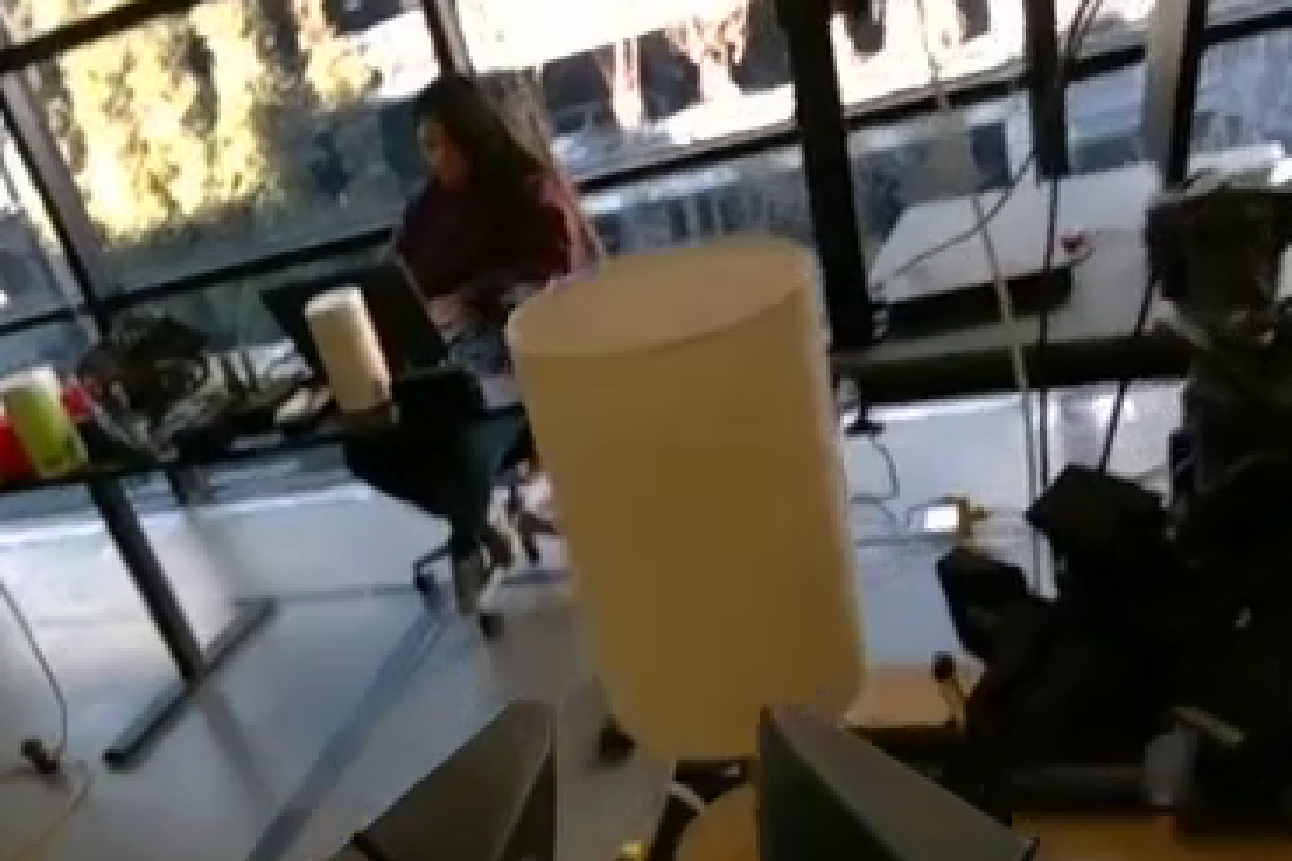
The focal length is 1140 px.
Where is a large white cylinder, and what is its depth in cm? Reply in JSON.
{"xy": [663, 348], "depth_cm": 50.9}
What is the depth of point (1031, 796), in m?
0.752
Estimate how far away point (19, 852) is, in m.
2.624
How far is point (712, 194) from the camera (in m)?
3.363
